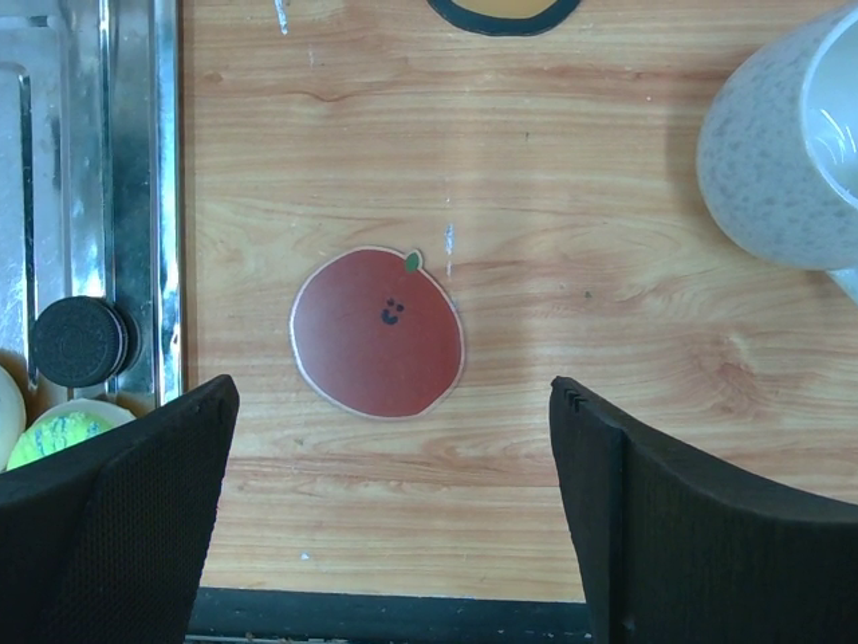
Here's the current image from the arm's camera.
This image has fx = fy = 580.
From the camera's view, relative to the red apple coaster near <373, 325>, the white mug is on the right.
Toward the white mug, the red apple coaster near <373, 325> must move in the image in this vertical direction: up.
